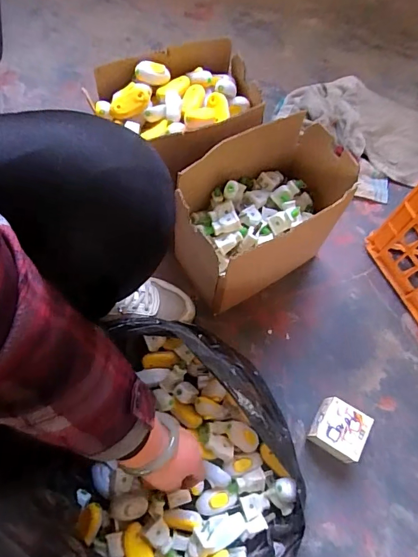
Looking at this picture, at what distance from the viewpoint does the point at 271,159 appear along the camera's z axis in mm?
648

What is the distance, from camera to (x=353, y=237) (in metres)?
0.783

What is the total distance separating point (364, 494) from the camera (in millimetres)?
615

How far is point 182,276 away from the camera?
2.432ft

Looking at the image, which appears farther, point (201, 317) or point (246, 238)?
point (201, 317)

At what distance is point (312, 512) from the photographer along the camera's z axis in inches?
23.33

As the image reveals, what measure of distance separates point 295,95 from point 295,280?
1.299 ft

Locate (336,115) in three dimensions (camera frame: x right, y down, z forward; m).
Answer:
(0.248, -0.318, 0.817)

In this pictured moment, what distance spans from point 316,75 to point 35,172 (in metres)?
0.850

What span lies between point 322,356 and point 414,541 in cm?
28.2

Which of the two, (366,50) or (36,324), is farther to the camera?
(366,50)

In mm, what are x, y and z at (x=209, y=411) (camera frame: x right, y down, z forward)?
(1, 192, 601)

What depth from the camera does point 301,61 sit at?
966mm

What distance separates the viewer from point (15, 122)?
269 mm

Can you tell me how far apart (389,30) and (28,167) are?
1056 millimetres

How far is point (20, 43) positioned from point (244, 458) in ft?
3.221

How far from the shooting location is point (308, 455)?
0.631 meters

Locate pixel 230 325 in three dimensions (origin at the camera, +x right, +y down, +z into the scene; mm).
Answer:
(36, 80, 697)

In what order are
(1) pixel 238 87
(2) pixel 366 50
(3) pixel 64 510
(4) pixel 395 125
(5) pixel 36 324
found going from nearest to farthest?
(5) pixel 36 324 → (3) pixel 64 510 → (1) pixel 238 87 → (4) pixel 395 125 → (2) pixel 366 50

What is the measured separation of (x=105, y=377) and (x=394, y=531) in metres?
0.518

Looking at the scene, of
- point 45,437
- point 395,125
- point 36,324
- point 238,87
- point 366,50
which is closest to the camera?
point 36,324

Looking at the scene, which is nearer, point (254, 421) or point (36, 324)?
point (36, 324)

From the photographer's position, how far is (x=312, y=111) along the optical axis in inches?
28.73
